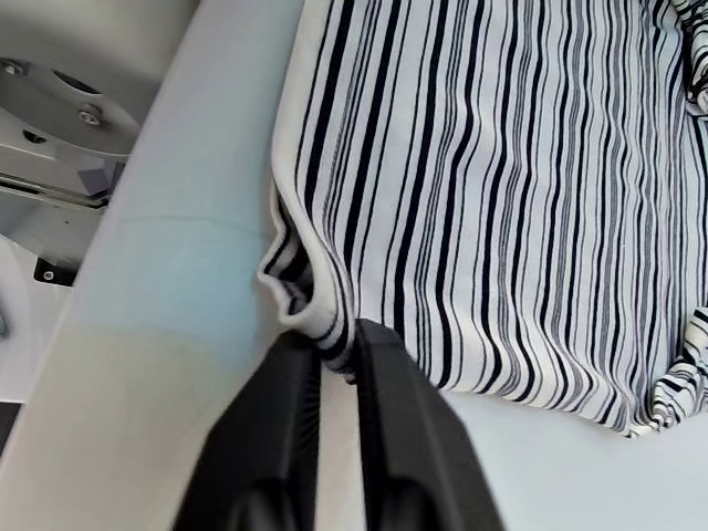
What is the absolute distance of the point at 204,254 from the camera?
0.104m

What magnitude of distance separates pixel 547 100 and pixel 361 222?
126mm

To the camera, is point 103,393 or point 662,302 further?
point 662,302

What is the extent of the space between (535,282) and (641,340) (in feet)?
0.306

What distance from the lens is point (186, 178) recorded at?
104 millimetres

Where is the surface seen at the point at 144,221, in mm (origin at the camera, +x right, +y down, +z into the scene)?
(-61, -21, 100)

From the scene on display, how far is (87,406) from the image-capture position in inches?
3.77

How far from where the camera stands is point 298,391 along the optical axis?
6.7cm

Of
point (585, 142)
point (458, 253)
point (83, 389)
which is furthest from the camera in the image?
point (585, 142)

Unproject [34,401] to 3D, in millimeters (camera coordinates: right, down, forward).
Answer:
(-88, 31, 92)

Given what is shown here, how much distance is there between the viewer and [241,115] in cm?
11.1

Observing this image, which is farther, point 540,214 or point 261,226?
point 540,214

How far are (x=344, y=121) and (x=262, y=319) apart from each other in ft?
0.244

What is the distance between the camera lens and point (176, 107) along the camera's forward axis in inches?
4.14

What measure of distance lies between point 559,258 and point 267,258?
0.487 ft

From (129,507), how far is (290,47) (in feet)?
0.517

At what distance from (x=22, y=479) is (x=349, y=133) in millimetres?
144

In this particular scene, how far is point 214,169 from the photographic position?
0.107 meters

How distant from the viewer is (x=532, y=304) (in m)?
0.161

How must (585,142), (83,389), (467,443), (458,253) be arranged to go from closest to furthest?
(467,443)
(83,389)
(458,253)
(585,142)

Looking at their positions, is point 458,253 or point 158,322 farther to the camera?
point 458,253

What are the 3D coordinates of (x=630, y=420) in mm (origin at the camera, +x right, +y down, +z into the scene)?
(161, 75, 193)

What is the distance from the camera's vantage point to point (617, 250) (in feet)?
0.627
